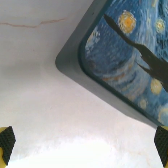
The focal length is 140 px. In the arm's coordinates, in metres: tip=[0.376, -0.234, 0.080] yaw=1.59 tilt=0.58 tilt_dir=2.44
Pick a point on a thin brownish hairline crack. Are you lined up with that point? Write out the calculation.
Thin brownish hairline crack: pixel (16, 25)
Going straight down, the gripper lands at: (60, 113)
Error right in the picture ≈ -0.041 m
Error up in the picture ≈ 0.085 m
Picture right, in the arm's axes = (cos(yaw), sin(yaw)) = (cos(1.59), sin(1.59)) = (-0.019, 1.000)
Picture up, in the arm's axes = (-sin(yaw), cos(yaw)) = (-1.000, -0.019)
Move = error right · picture right + error up · picture up = -0.041 · (-0.019, 1.000) + 0.085 · (-1.000, -0.019) = (-0.084, -0.043) m
Target = tip + move = (0.376, -0.234) + (-0.084, -0.043) = (0.292, -0.277) m
Distance to move = √((-0.084)² + (-0.043)²) = 0.094 m
Lined up (within 0.02 m)? 0.094 ≥ 0.02, so no
